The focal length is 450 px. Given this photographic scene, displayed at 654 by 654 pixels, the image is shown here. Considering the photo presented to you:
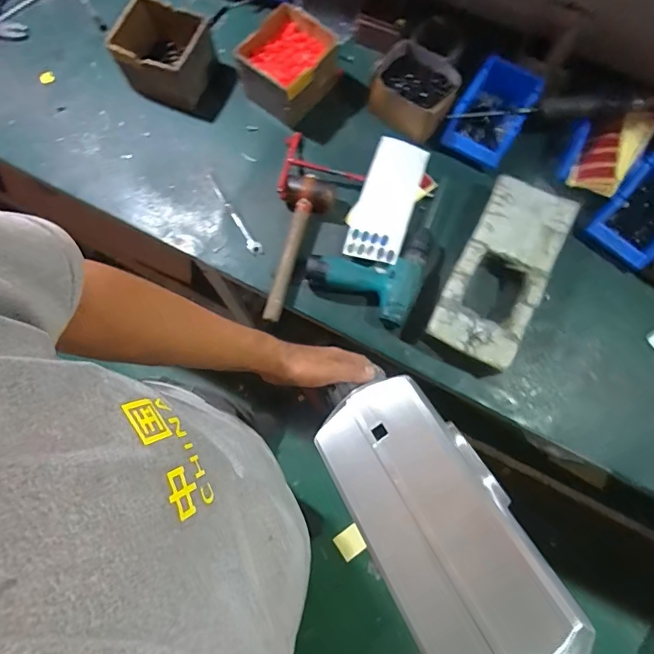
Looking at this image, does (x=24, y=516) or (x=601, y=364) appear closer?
(x=24, y=516)

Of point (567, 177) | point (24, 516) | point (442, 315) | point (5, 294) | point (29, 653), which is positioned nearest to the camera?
point (29, 653)

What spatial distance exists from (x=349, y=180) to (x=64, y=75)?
649mm

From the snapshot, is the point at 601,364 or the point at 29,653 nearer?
the point at 29,653

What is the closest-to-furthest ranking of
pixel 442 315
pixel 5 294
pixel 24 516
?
1. pixel 24 516
2. pixel 5 294
3. pixel 442 315

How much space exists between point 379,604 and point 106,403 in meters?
1.358

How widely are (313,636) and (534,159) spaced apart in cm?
137.1

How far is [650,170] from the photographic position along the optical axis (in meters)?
0.778

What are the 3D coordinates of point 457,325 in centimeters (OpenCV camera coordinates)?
(21.2, -0.3, 72.5)

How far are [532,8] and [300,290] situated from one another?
2.262 feet

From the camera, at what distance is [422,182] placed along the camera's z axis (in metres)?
0.847

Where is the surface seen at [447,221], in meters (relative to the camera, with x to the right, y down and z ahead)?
(0.227, -0.198, 0.837)

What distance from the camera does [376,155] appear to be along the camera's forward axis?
2.813ft

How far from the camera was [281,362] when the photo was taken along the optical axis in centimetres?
51.4

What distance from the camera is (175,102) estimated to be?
0.886 m

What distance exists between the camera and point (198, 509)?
9.57 inches

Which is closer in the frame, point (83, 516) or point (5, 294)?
point (83, 516)

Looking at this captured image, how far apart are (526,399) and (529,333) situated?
118 millimetres

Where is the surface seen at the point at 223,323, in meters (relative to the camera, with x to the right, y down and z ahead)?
(-0.111, -0.004, 0.479)

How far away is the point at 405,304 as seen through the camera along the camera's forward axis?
757mm

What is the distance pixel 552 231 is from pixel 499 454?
78.2 centimetres

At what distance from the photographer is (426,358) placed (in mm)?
791

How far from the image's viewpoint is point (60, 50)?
36.63 inches
